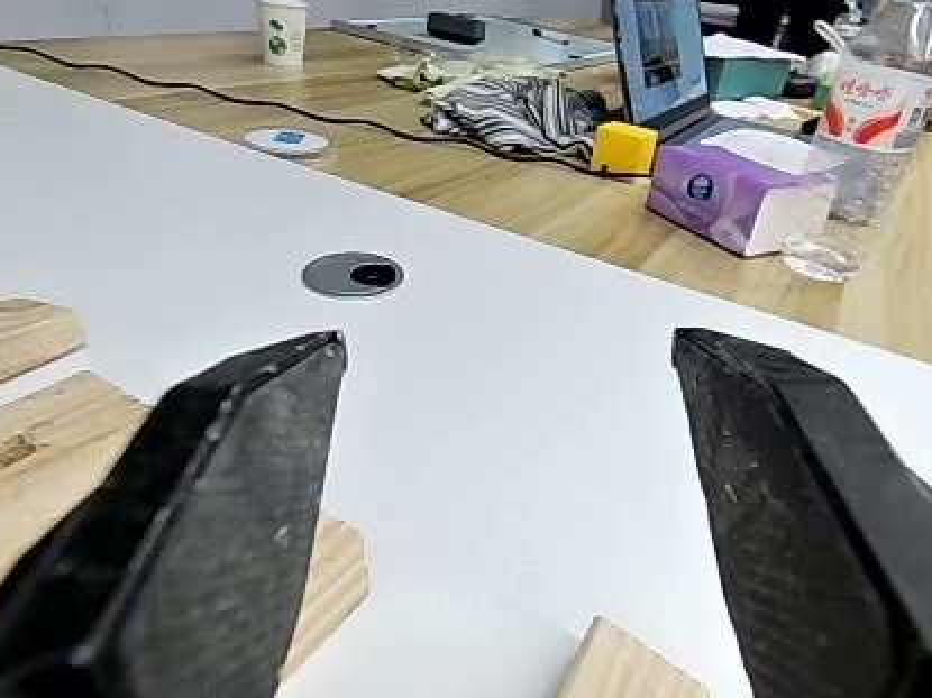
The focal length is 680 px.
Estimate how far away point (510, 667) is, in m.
0.20
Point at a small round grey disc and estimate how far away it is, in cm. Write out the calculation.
Position in the image: (342, 272)
Edges: (304, 274), (403, 274)
Apparent span = 403 - 304 = 99 px
True span ≈ 6.0 cm
Depth = focal length * true span / apparent span = 680 * 6.0 / 99 = 41.2 cm
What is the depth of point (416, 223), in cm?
50.4
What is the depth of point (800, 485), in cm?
6.4
